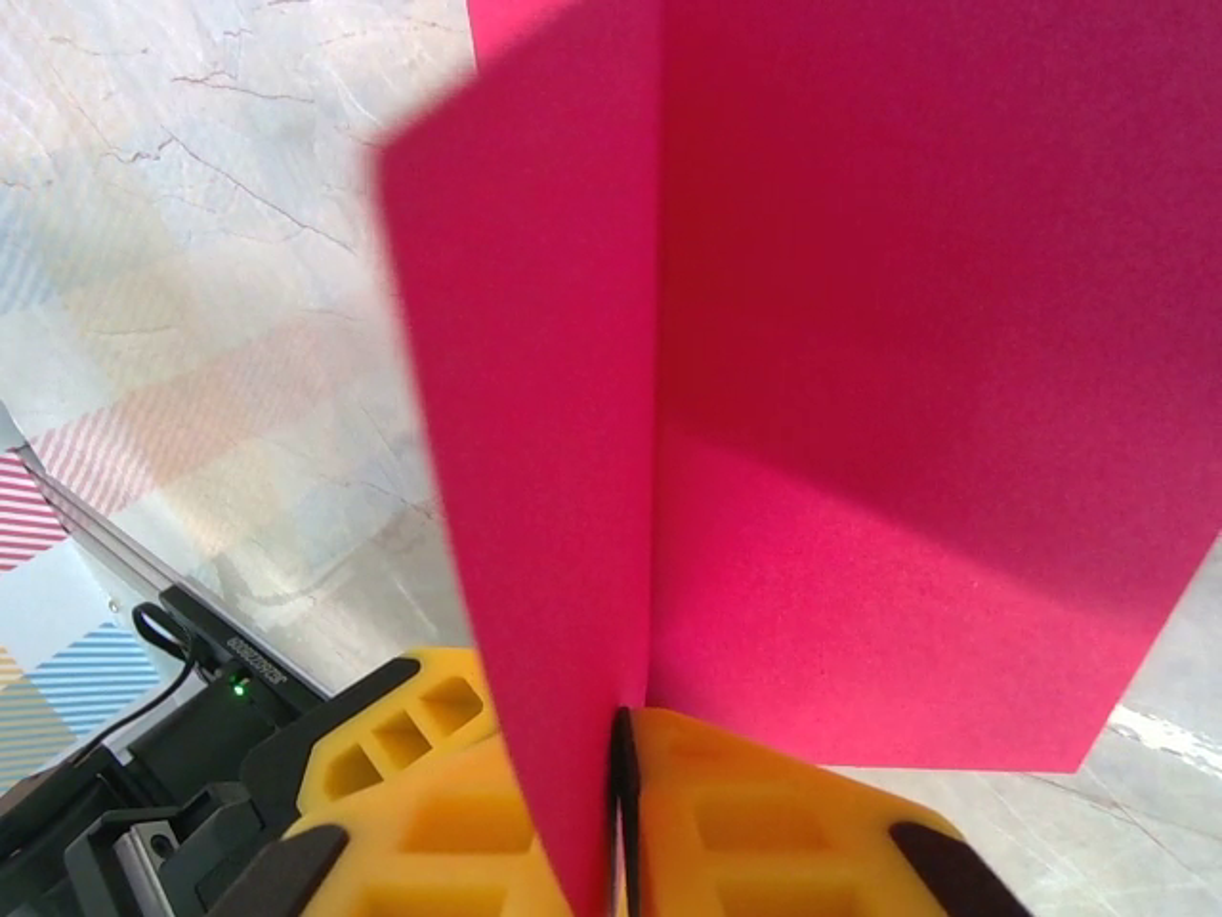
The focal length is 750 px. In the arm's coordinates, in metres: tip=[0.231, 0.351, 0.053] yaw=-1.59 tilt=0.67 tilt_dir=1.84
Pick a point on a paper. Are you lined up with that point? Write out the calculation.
Paper: pixel (860, 381)
Spot straight below the gripper: (754, 575)
Error right in the picture ≈ 0.009 m
Error up in the picture ≈ 0.036 m
Picture right, in the arm's axes = (cos(yaw), sin(yaw)) = (cos(-1.59), sin(-1.59)) = (-0.019, -1.000)
Picture up, in the arm's axes = (-sin(yaw), cos(yaw)) = (1.000, -0.019)
Move = error right · picture right + error up · picture up = 0.009 · (-0.019, -1.000) + 0.036 · (1.000, -0.019) = (0.036, -0.010) m
Target = tip + move = (0.231, 0.351) + (0.036, -0.010) = (0.267, 0.341) m
Distance to move = √(0.036² + (-0.010)²) = 0.037 m
Lined up (within 0.02 m)? 0.037 ≥ 0.02, so no
